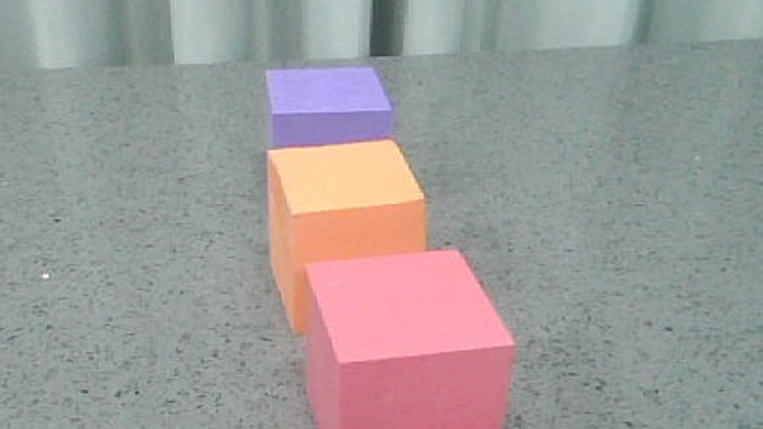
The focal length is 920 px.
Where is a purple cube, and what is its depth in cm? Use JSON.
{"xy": [321, 105], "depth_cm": 46.7}
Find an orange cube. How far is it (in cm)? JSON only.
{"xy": [347, 199], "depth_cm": 38.0}
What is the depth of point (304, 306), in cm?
39.8
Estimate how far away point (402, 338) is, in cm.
30.2
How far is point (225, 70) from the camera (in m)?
0.667
